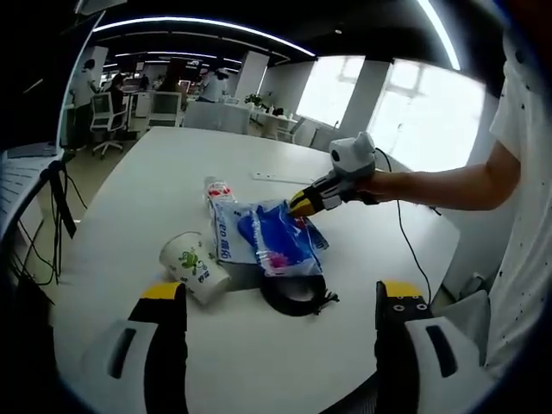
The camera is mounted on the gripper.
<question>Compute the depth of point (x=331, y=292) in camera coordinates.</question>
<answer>26.0 cm</answer>
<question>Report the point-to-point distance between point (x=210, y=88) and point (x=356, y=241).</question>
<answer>265.8 cm</answer>
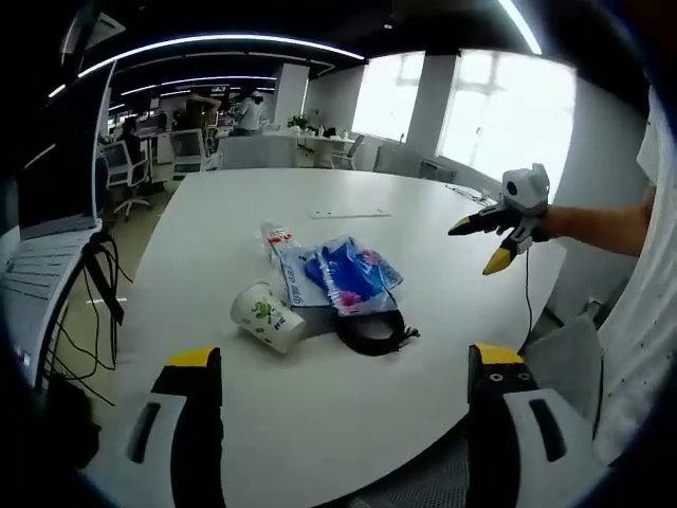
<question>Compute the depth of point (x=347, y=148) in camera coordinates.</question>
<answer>364.3 cm</answer>
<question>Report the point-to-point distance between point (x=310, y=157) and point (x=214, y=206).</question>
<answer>486.8 cm</answer>
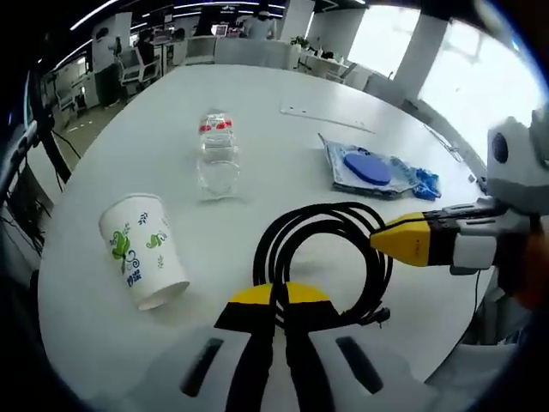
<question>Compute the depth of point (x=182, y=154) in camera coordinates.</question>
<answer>24.2 cm</answer>
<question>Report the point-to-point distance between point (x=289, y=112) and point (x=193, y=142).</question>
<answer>23.9 cm</answer>
